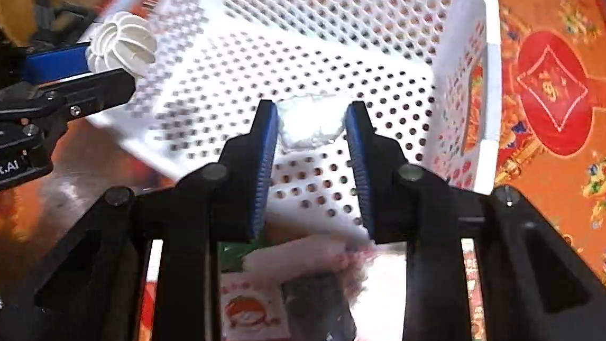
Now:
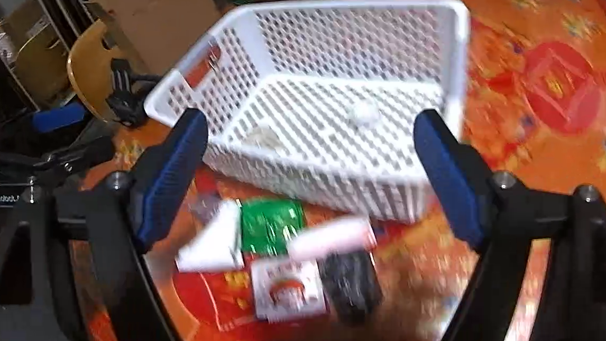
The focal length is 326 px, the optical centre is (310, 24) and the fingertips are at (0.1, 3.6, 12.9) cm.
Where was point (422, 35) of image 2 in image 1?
[426, 10]
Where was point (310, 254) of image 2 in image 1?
[272, 272]
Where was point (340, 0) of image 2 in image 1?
out of view
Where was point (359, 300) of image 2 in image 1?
[334, 337]
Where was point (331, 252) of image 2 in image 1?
[298, 274]
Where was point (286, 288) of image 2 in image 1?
[245, 310]
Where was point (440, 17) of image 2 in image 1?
out of view
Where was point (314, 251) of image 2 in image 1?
[277, 270]
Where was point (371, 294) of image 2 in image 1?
[346, 328]
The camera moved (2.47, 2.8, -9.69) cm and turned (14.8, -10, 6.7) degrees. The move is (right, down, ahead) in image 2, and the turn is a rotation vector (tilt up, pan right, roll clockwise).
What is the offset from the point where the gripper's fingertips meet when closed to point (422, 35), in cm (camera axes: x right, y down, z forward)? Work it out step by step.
Match in image 1: (426, 10)
Lens distortion: small
With the camera's turn undone = (426, 10) rotated by (-14.8, 10, -6.7) degrees = (501, 79)
Shift in x = 501 - 422 = 79 px
Pixels from centre = 501 - 310 = 191 px
Depth = (focal length × move right - pixels from centre × move ahead) / shift = (326 × 2.47 - 191 × (-9.69)) / 79 = (805.22 - (-1850.79)) / 79 = 2656.01 / 79 = 33.6 cm
Right of the camera ≈ 12.0 cm
Down from the camera ≈ 1.1 cm
From the fingertips = (right, down, depth) - fingertips = (12.0, 1.1, 33.6) - (0.1, 3.6, 12.9) = (11.9, -2.5, 20.7) cm
Between the fingers? no
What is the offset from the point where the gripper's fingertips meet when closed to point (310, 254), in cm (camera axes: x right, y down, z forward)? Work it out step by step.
Match in image 1: (272, 272)
Lens distortion: too large to triangulate
Estimated depth ≈ 22.9 cm
Right of the camera ≈ 0.0 cm
Down from the camera ≈ 19.7 cm
From the fingertips = (right, down, depth) - fingertips = (0.0, 19.7, 22.9) - (0.1, 3.6, 12.9) = (-0.1, 16.1, 10.0) cm
Between the fingers? no
